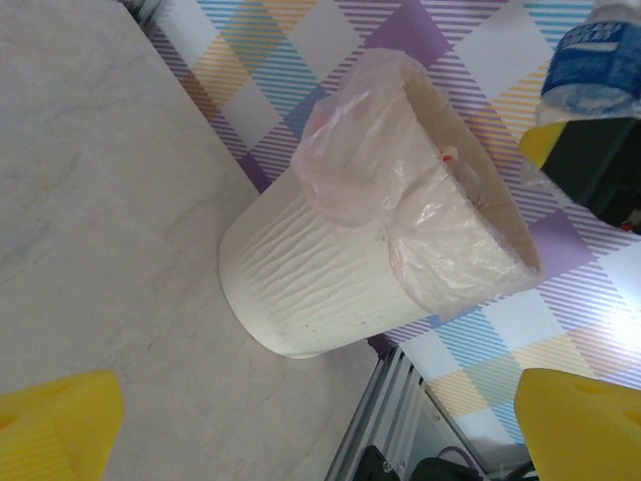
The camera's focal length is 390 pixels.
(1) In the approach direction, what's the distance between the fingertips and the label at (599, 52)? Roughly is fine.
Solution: about 24 centimeters
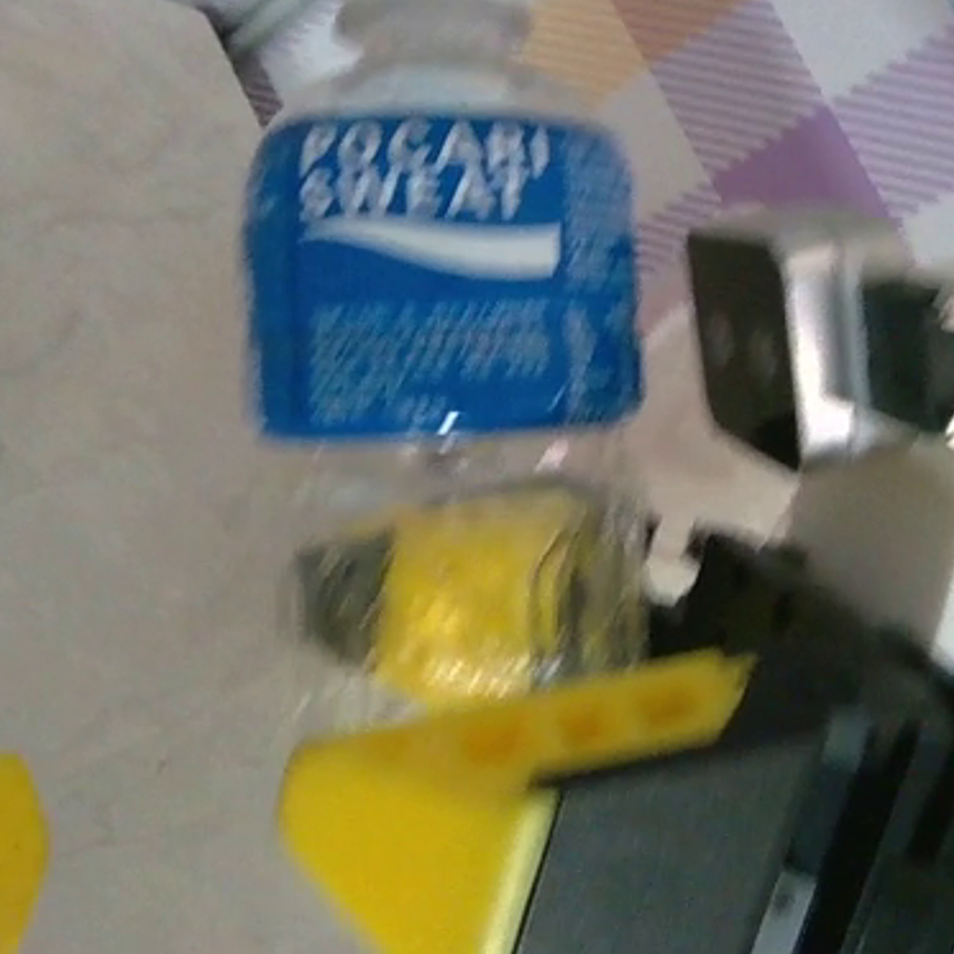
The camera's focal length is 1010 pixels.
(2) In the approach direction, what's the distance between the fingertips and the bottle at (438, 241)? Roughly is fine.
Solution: about 7 centimeters
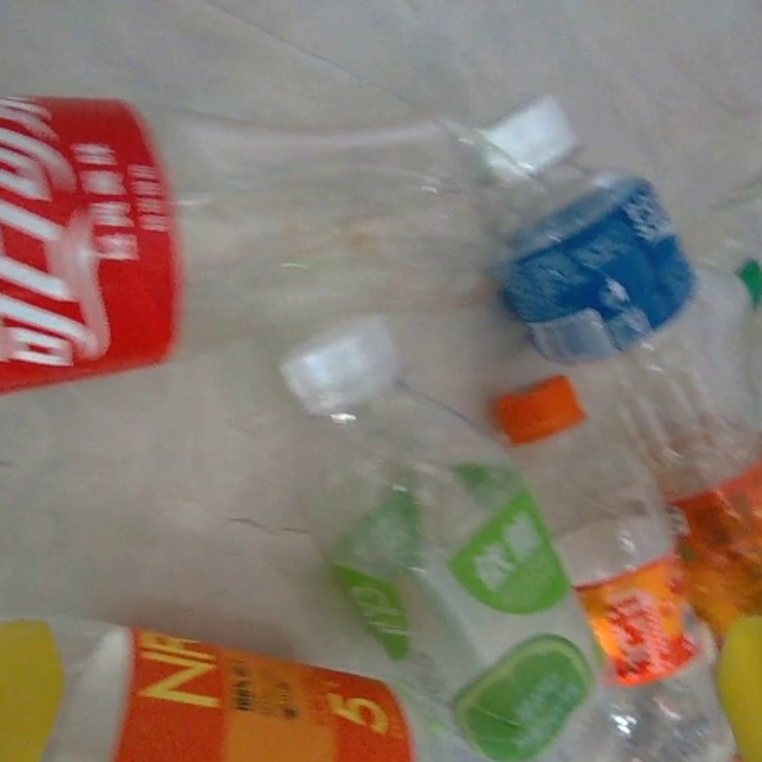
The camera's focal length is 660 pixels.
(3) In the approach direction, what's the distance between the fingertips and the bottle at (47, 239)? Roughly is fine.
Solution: about 5 centimeters
